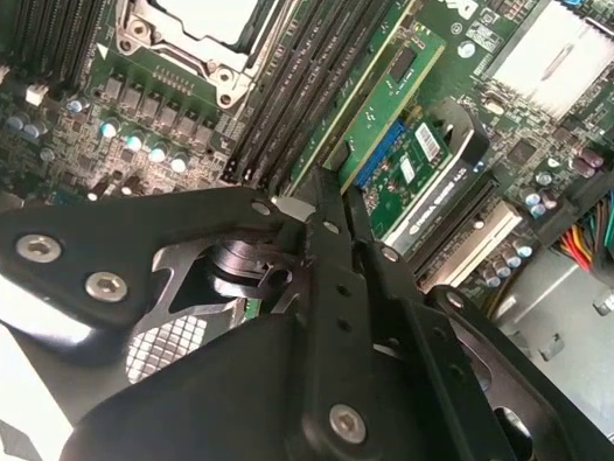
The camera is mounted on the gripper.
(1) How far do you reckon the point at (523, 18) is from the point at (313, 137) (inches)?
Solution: 4.6
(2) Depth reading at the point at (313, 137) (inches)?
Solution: 9.8
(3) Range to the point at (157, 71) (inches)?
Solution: 9.3
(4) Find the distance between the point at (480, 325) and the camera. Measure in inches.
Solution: 4.7
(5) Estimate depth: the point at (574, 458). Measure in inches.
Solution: 3.4
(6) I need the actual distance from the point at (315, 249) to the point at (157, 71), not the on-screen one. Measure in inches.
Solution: 6.5
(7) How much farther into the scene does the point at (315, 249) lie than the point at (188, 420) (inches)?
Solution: 2.2
